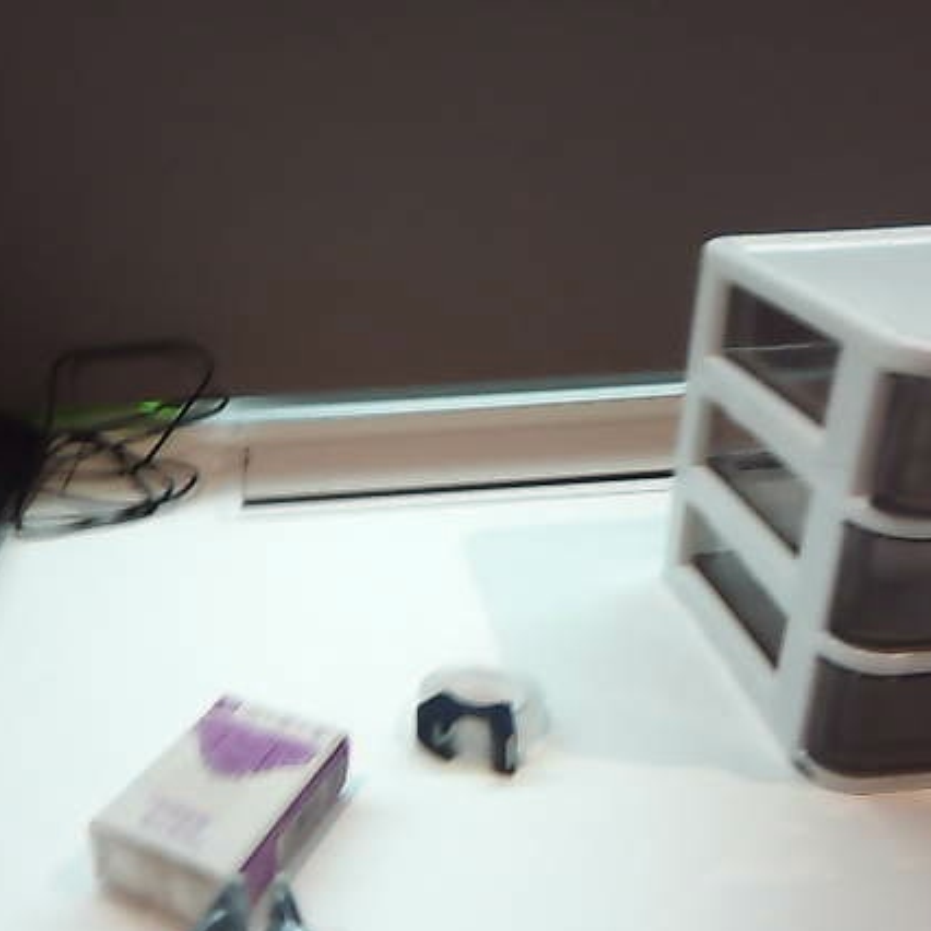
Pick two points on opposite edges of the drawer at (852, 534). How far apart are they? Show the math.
True span ≈ 21.5 cm
Endpoints: (852, 232), (852, 790)
Span in pixels = 790 − 232 = 558 px
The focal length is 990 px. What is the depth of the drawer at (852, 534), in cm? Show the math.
Depth = focal length × true span / span in pixels = 990 × 21.5 / 558 = 38.1 cm
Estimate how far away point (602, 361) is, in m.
0.678
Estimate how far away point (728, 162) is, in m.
0.614
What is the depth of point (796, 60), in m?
0.586
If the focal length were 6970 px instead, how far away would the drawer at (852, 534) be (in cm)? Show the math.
Depth = focal length × true span / span in pixels = 6970 × 21.5 / 558 = 268.6 cm
